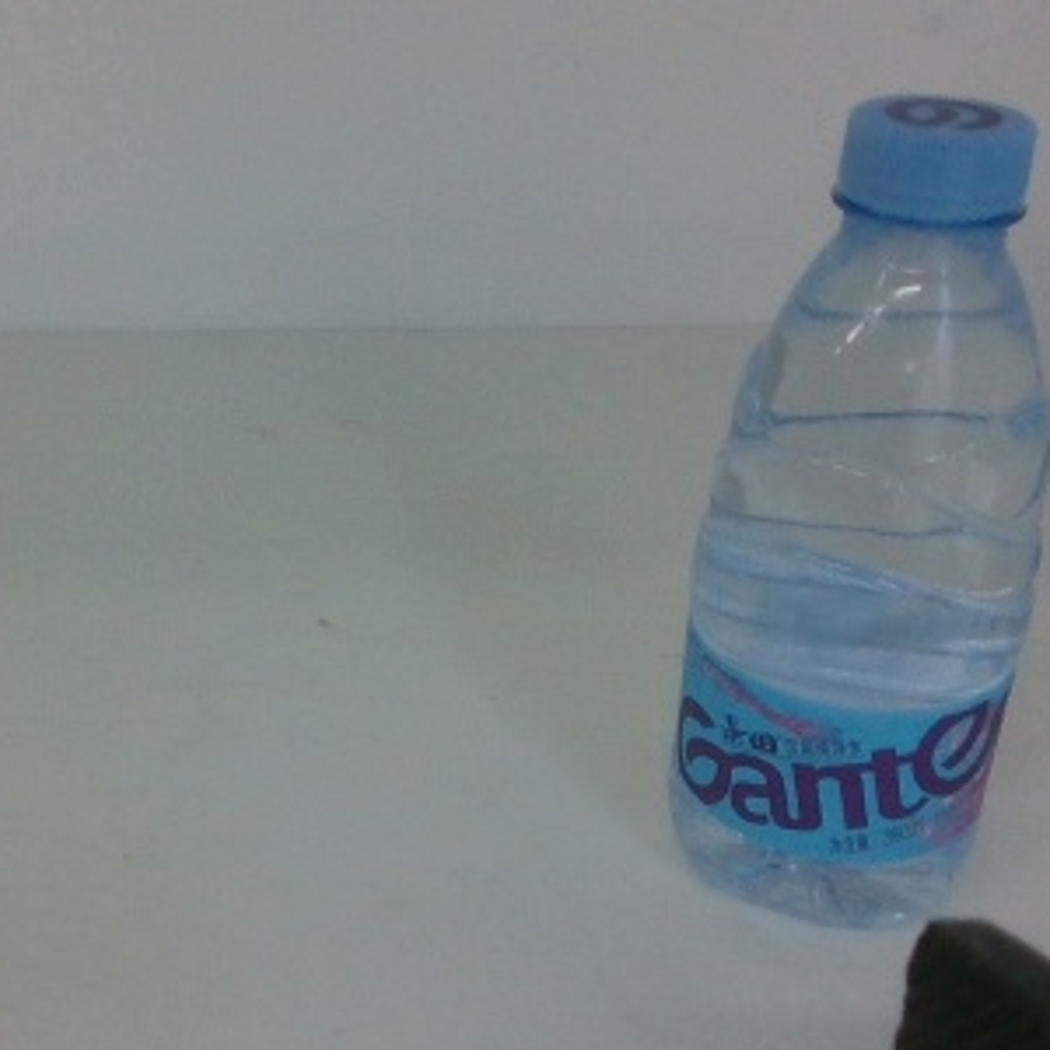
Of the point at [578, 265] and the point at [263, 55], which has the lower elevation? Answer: point at [578, 265]
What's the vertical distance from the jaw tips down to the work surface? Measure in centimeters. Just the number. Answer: 15.2
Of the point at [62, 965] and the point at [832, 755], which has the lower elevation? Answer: point at [62, 965]
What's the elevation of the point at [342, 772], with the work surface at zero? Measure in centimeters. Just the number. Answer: 0.0
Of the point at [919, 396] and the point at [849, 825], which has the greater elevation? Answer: point at [919, 396]
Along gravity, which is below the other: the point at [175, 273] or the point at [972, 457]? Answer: point at [175, 273]
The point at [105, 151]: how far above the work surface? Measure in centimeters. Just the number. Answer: 7.0
